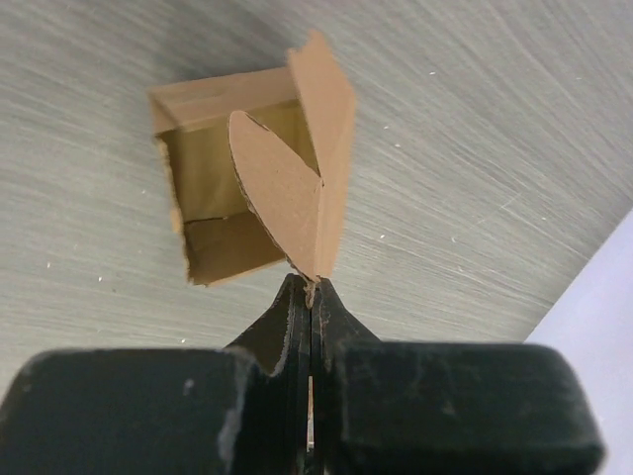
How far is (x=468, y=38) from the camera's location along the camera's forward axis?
1.039 ft

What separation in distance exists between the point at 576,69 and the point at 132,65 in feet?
1.310

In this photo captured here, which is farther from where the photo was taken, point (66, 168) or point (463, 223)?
point (463, 223)

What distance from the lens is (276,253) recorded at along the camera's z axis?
273mm

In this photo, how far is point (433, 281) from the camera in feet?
1.464

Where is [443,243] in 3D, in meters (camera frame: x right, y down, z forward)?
(0.137, 0.005, 0.423)

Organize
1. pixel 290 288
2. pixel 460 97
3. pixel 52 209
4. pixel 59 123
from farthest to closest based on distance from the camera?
pixel 460 97 → pixel 52 209 → pixel 59 123 → pixel 290 288

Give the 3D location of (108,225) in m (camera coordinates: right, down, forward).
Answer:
(-0.151, -0.010, 0.278)

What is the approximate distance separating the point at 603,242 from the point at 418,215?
0.354 m

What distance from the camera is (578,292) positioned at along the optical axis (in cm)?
58.5

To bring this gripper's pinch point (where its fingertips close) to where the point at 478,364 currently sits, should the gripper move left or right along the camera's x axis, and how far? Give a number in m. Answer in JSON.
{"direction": "right", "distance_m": 0.017}

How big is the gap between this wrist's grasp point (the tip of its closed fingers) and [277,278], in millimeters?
213

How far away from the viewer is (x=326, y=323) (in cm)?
9.8

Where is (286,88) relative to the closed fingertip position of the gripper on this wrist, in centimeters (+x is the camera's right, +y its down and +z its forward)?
(-1.6, -11.4, 9.7)

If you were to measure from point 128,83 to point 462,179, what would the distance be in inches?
11.99

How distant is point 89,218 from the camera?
10.67 inches

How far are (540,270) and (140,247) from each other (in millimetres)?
495

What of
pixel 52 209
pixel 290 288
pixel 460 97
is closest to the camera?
pixel 290 288

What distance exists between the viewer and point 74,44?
0.223m

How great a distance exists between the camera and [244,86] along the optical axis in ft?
0.800

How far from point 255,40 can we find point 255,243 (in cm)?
13.8

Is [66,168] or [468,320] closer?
[66,168]

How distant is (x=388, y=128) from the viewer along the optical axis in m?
0.328

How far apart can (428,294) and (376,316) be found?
7.0 centimetres

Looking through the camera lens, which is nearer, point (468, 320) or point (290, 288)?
point (290, 288)

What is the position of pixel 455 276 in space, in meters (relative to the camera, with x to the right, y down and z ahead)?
(0.163, 0.044, 0.457)

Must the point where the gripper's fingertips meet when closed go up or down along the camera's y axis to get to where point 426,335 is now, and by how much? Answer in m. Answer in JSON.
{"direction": "down", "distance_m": 0.104}
